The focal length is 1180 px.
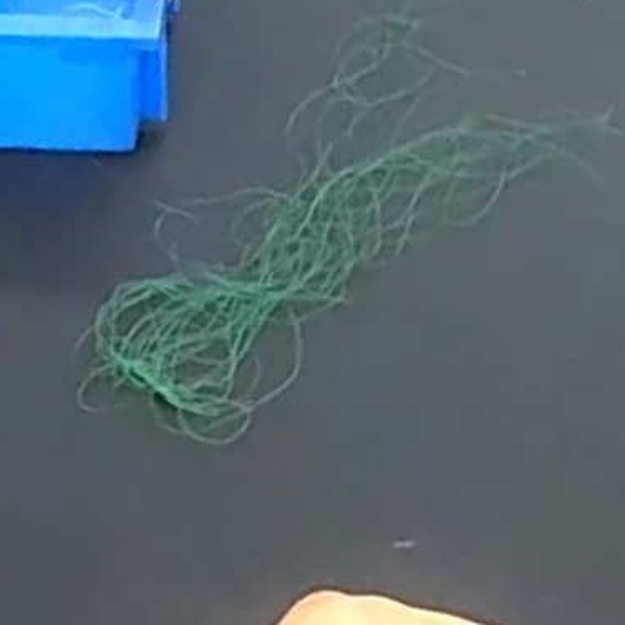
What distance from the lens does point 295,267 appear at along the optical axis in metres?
0.505

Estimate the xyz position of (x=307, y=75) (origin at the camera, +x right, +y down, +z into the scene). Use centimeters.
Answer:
(-0.2, -11.8, 58.3)

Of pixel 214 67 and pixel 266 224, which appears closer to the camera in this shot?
pixel 266 224

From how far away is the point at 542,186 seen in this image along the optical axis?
21.82 inches

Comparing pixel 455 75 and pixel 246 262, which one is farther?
pixel 455 75

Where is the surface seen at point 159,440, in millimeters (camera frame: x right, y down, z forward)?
(-57, 47, 446)

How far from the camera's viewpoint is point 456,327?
19.77 inches

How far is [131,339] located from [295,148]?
0.441 feet

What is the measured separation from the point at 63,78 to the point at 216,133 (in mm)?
85

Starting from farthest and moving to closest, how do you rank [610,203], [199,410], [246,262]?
[610,203]
[246,262]
[199,410]

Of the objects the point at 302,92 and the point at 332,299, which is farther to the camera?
the point at 302,92

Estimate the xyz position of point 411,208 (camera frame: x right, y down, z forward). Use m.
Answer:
(0.045, -0.047, 0.534)

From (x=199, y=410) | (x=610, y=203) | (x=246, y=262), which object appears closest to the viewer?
(x=199, y=410)

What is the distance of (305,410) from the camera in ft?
1.506

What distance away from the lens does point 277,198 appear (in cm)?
53.2

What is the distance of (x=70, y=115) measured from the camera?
1.679 ft

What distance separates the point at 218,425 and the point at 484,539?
0.109 m

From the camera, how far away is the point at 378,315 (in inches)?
19.43

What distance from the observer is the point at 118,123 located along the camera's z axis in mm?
523

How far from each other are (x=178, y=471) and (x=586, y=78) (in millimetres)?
311

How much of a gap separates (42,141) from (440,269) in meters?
0.186

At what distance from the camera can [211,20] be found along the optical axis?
0.609 m

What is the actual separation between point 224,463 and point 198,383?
0.119 feet
